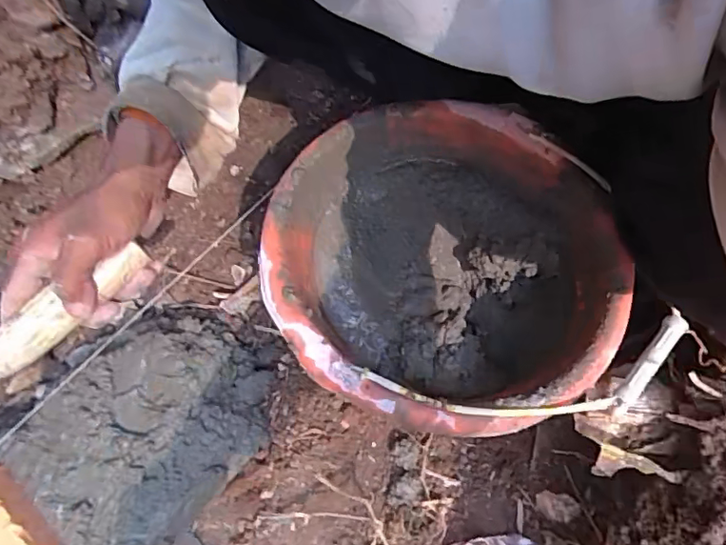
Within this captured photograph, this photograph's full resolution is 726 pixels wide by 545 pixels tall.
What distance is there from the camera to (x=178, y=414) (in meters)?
0.551

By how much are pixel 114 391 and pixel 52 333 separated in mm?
188

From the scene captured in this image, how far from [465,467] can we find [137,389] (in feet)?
1.104

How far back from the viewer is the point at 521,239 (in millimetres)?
502

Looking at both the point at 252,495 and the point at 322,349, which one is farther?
the point at 252,495

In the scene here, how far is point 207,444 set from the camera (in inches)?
21.46

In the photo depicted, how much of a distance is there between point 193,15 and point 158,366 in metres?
0.329

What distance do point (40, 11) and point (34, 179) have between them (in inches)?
6.92

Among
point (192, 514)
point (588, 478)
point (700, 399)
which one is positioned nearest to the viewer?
point (700, 399)

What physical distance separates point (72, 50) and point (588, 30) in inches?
20.40

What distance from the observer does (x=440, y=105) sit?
1.583 ft

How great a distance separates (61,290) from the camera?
393mm

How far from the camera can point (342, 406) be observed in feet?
1.933

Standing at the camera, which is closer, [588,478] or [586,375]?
[586,375]

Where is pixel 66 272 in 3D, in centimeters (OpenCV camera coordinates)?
(-19.7, 0.0, 38.4)

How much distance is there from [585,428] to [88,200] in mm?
398

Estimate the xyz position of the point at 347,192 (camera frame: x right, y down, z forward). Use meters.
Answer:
(-0.014, -0.076, 0.529)

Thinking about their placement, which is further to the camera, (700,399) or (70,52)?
(70,52)

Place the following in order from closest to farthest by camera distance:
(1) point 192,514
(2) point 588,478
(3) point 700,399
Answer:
(3) point 700,399 < (2) point 588,478 < (1) point 192,514

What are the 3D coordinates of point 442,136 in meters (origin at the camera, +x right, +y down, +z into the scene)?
(0.074, -0.125, 0.506)

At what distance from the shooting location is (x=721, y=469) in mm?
334

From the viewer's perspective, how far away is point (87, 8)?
1.893 ft

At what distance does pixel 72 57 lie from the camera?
55.5 cm
